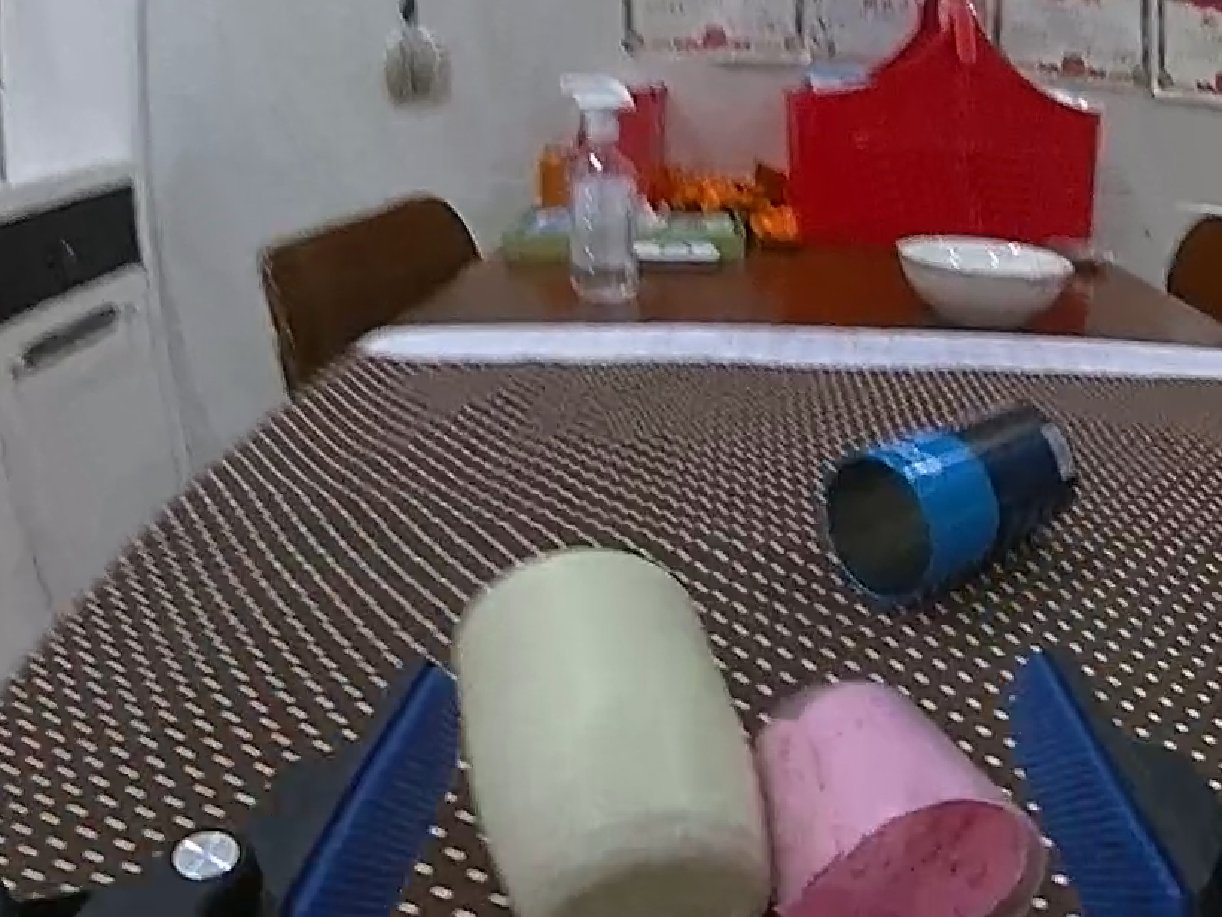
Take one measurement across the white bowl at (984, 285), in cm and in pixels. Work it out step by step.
Actual size ≈ 14.9 cm
Edge pixels: (905, 274), (1062, 291)
Apparent size = √((1062 - 905)² + (291 - 274)²) = 158 px
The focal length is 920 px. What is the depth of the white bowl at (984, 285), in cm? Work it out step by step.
Distance = focal length × actual size / apparent size = 920 × 14.9 / 158 = 86.8 cm
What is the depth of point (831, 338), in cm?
75.6
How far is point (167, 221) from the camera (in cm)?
134.0
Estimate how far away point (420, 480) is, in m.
0.49
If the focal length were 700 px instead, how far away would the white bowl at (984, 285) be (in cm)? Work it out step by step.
Distance = focal length × actual size / apparent size = 700 × 14.9 / 158 = 66.0 cm
